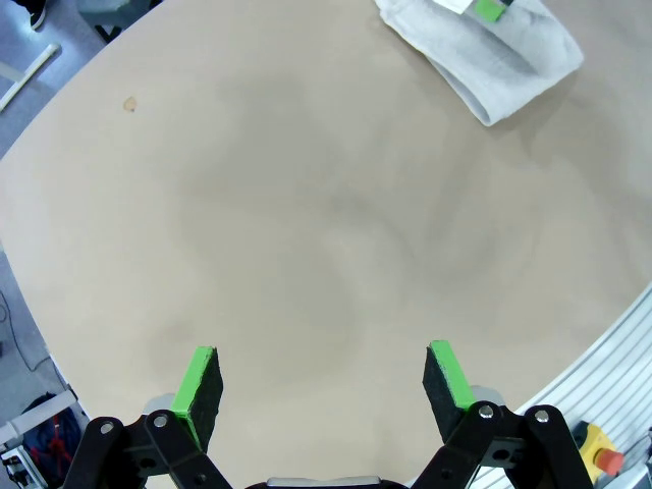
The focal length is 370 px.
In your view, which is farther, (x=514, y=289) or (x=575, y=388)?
(x=575, y=388)

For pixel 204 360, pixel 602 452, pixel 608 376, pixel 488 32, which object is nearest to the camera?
pixel 204 360

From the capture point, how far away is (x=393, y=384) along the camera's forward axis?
1.076 ft

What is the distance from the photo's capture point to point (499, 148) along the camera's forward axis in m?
0.320

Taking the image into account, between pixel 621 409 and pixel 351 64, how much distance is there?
67.9 centimetres

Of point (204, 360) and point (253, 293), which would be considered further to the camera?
point (253, 293)

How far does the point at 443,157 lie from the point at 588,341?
0.828ft

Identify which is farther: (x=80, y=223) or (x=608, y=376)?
(x=608, y=376)

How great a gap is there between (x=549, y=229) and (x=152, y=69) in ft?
1.449

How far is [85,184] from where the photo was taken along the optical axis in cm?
33.8

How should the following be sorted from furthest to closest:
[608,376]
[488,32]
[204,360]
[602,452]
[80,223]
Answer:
[608,376], [602,452], [80,223], [488,32], [204,360]

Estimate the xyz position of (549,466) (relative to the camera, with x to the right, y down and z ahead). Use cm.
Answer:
(5.6, 5.4, 6.9)

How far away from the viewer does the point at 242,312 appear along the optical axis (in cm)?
33.3

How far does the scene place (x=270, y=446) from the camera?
33.4cm

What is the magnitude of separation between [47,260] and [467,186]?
457mm

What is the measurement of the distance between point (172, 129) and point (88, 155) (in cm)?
10.9

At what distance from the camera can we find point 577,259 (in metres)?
0.318

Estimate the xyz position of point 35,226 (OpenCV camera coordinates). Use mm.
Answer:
(-342, -29, 342)

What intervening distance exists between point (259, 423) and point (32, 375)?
1.651m

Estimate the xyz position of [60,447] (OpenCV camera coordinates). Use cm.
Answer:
(-113.3, 84.4, 113.1)

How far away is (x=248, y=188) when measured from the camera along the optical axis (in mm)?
331

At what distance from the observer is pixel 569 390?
45.2 centimetres

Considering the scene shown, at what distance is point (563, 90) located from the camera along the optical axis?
31.5cm
